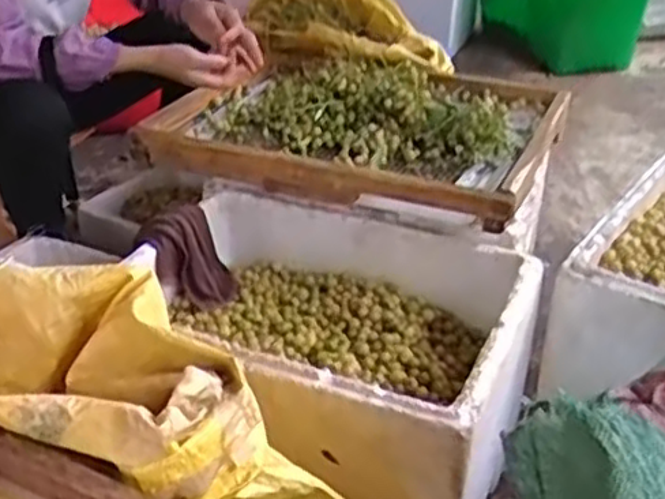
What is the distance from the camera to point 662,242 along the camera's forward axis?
1.28 meters

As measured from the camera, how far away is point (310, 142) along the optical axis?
1.33 meters

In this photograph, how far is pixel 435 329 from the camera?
1.17m

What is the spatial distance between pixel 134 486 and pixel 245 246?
0.71m

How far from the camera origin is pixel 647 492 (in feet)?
1.32

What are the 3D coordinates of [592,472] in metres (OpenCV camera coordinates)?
(0.132, 0.114, 0.439)

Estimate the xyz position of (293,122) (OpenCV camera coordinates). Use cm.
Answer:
(-6.3, -20.8, 138.6)

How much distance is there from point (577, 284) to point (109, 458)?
2.176 ft

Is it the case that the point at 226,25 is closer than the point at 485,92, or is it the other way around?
the point at 226,25

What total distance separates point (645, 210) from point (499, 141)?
0.26 meters

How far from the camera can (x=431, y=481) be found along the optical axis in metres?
0.86

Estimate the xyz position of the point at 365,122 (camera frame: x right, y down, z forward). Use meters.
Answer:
(0.054, -0.206, 1.374)

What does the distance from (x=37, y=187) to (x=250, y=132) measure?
0.36m

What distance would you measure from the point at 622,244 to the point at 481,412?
0.50 metres

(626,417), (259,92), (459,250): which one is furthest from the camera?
(259,92)

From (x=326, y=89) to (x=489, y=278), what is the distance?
483 mm

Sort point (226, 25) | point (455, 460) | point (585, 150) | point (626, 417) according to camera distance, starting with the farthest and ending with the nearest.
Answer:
point (585, 150), point (226, 25), point (455, 460), point (626, 417)

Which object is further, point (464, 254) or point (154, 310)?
point (464, 254)

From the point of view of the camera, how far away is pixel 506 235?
1.16 metres

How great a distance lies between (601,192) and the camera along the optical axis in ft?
6.92

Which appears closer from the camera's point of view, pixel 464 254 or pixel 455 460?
pixel 455 460

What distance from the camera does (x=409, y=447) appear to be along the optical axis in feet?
2.81

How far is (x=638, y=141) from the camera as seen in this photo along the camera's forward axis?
2.58 metres
